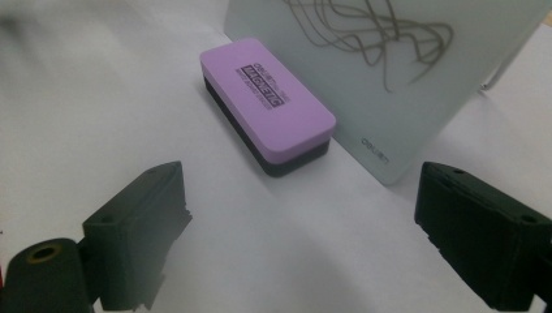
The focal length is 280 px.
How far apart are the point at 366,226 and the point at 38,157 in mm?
212

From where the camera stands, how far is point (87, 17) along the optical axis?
282mm

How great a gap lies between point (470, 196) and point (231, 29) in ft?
0.82

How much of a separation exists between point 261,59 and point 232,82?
3.2 cm

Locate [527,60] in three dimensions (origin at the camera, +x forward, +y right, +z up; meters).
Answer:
(0.261, 0.236, 0.090)

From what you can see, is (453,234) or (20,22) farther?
(20,22)

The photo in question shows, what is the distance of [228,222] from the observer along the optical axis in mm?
161

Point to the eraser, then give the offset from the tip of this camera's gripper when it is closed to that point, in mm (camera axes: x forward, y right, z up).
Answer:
(266,106), offset (66, -14, 40)

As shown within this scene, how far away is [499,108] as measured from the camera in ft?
0.73

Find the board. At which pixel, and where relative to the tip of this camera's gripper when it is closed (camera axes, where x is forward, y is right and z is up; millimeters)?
(405,72), offset (41, 62, 54)

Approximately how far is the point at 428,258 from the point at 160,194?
0.14m

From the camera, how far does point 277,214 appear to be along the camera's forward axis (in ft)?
0.54

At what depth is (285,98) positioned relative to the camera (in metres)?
0.18

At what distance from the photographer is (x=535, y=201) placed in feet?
0.57

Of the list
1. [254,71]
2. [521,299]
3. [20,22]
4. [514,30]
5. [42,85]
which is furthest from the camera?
[20,22]

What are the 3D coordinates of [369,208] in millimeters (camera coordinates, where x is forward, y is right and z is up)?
(168, 56, -30)

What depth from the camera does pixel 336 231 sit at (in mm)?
159

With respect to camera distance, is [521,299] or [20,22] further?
[20,22]

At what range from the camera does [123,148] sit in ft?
0.62
